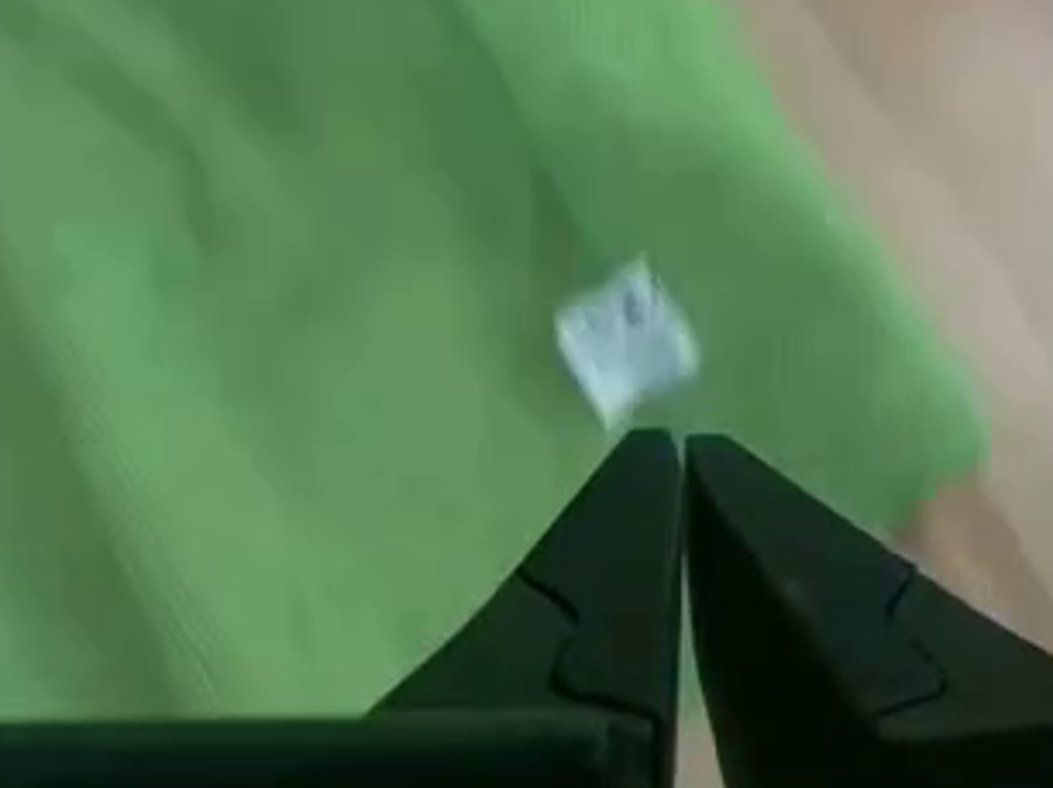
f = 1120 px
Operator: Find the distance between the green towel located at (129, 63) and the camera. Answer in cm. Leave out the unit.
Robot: 22.5
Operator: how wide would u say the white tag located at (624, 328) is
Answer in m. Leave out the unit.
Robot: 0.023
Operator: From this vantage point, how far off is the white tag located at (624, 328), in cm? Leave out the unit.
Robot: 21.2
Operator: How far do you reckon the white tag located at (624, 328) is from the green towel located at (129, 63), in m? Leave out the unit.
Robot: 0.114
